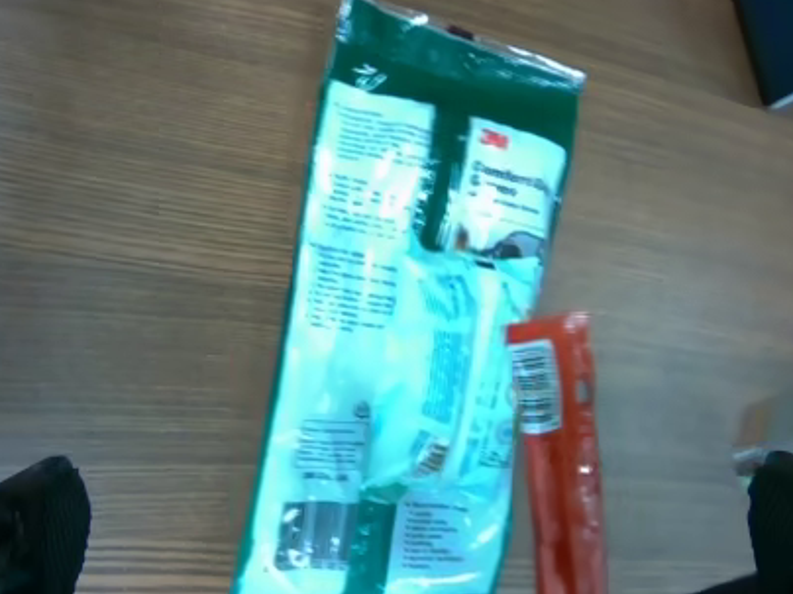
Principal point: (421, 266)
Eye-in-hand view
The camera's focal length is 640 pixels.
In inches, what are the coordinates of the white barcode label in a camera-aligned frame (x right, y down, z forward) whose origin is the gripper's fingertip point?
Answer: (1.7, 0.4, 5.4)
